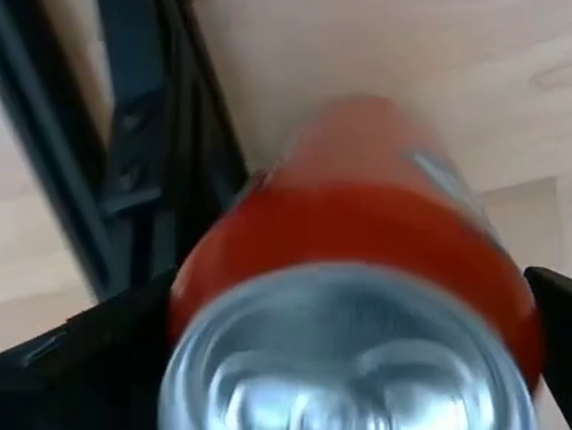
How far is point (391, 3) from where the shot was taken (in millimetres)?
162

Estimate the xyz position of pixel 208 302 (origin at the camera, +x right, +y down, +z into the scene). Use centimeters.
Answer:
(-1.1, 1.3, 6.9)

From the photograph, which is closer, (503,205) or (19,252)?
(503,205)

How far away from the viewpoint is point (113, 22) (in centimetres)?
14.9

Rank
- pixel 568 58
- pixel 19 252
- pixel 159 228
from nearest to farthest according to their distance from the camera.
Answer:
pixel 159 228 < pixel 568 58 < pixel 19 252

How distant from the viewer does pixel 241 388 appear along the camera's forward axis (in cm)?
6.8

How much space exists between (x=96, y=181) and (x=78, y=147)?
15 mm

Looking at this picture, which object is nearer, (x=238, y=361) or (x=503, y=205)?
(x=238, y=361)

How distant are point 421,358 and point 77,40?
184mm

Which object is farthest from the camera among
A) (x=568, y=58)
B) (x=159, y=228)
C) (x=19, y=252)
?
(x=19, y=252)

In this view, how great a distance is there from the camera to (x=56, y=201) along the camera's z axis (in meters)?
0.202

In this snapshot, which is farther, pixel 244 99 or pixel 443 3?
pixel 244 99

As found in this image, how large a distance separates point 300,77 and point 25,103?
0.110 m

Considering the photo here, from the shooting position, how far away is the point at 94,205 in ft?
0.659

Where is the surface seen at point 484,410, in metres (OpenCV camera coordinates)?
(0.027, 0.027, 0.065)

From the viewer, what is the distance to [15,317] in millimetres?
256

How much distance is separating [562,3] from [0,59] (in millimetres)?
204

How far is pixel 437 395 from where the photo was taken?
0.214 feet

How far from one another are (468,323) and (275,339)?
0.026 m

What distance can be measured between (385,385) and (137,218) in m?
0.092

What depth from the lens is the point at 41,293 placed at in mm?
246

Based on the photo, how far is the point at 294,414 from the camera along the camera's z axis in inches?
2.65

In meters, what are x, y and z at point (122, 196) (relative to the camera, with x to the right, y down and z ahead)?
(-0.046, -0.005, 0.134)
